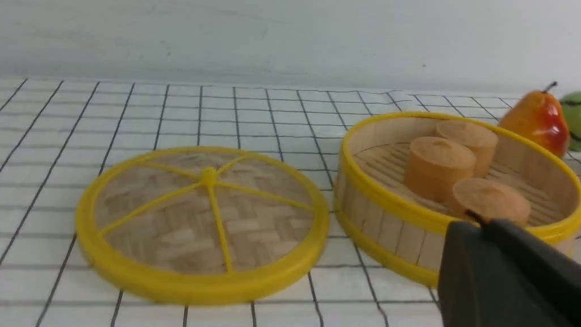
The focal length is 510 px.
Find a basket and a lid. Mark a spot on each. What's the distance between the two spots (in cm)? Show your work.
Basket: at (389, 224), depth ≈ 42.7 cm
Lid: at (203, 223), depth ≈ 41.9 cm
Difference across the image ≈ 15.4 cm
Depth difference = 42.7 - 41.9 = 0.8 cm
Total distance = √(difference across the image² + depth difference²) = √(15.4² + 0.8²) = 15.4 cm
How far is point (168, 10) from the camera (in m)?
0.76
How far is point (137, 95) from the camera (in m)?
0.72
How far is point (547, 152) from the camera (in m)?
0.51
